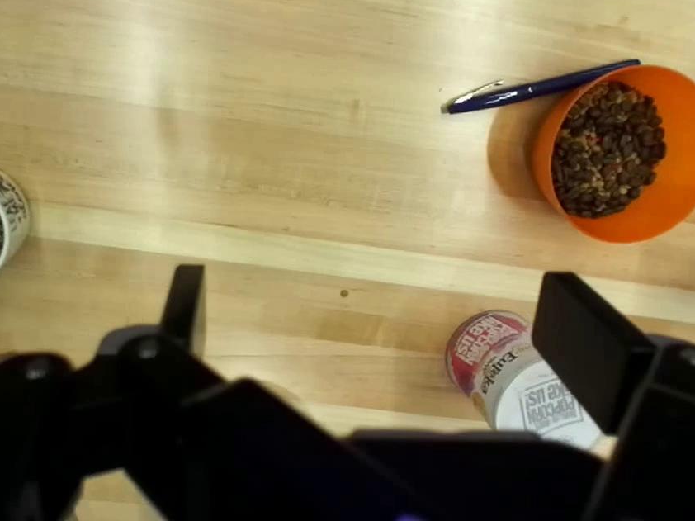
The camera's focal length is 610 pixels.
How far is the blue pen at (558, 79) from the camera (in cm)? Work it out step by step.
Physical size ≈ 14.0 cm
Opposite edges: (444, 105), (639, 62)
Size in the image = √((639 - 444)² + (105 - 62)²) = 200 px
Distance = focal length × physical size / size in the image = 610 × 14.0 / 200 = 42.7 cm
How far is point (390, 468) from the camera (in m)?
0.08
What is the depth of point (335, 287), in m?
0.46
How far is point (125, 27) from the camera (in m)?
0.41
